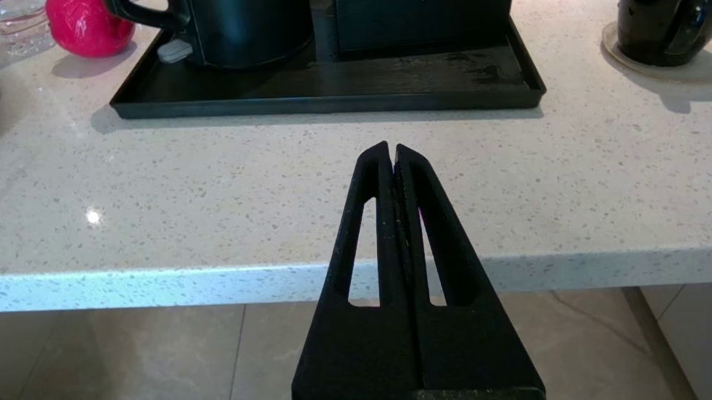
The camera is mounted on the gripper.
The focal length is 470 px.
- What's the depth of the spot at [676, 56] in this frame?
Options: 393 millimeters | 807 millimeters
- 393 millimeters
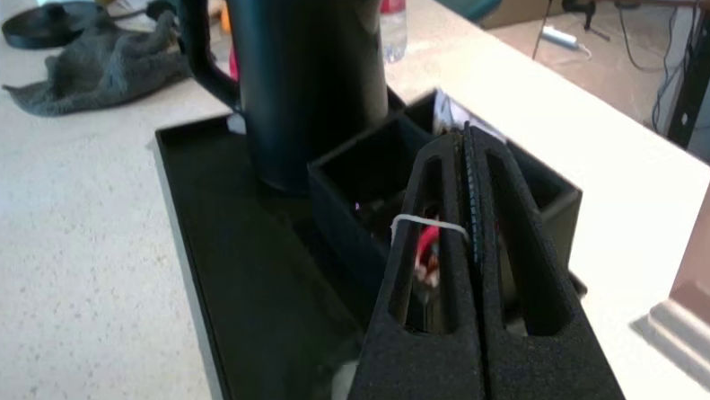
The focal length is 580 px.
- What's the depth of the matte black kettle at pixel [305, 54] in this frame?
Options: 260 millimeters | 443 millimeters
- 443 millimeters
